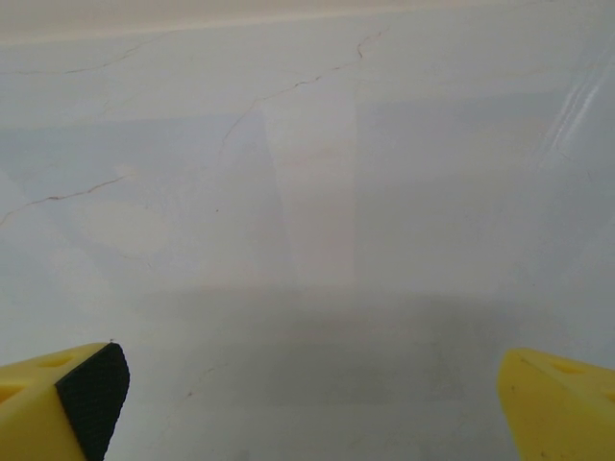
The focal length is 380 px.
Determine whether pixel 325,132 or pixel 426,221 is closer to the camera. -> Pixel 426,221.
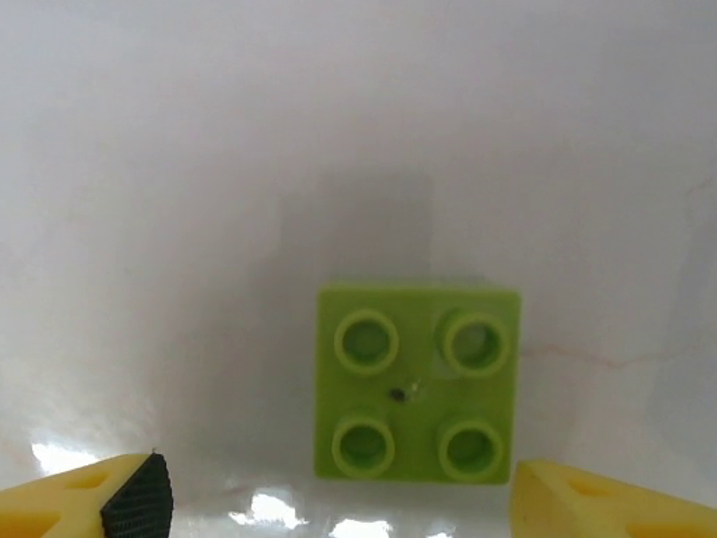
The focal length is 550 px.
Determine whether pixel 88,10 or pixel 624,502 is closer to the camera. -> Pixel 624,502.
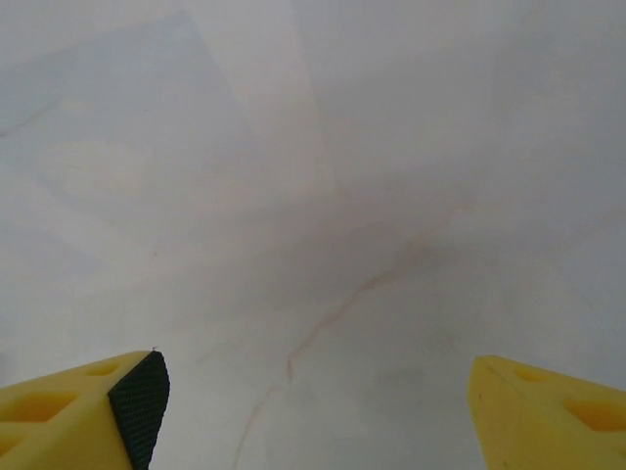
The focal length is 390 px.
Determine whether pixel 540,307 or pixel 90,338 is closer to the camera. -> Pixel 540,307.
